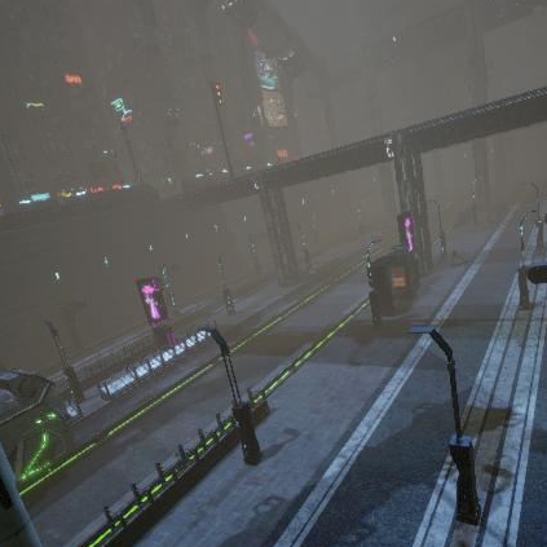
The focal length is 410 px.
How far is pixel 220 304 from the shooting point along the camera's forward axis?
143 feet

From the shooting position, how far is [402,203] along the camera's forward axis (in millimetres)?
36150

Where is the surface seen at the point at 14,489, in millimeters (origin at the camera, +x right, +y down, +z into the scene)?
(-5081, 4239, 7309)

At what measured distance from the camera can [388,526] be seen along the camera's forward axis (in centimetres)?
1161

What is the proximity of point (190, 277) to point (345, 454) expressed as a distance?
3846 centimetres

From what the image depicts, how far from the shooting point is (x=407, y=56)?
77.3m

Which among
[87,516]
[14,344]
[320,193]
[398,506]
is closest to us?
[398,506]

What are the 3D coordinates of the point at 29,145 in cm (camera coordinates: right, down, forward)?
(-2798, -1444, 4655)

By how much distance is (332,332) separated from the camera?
30673 millimetres

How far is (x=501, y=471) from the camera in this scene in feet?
43.0

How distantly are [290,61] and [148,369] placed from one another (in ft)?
213

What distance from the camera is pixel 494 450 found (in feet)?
46.0

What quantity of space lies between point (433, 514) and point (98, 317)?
36.0 meters

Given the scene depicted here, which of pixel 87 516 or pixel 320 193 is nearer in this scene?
pixel 87 516

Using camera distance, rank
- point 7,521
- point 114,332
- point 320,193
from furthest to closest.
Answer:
point 320,193 → point 114,332 → point 7,521

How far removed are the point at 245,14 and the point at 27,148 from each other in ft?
124

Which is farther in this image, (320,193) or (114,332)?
(320,193)

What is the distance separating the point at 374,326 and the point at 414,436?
11.9 meters

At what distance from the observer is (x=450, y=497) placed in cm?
1236

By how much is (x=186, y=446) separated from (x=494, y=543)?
1247 centimetres

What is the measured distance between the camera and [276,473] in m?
14.8

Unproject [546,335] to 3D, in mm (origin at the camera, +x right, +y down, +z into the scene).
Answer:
(13481, 3230, 21737)

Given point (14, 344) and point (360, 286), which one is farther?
point (360, 286)
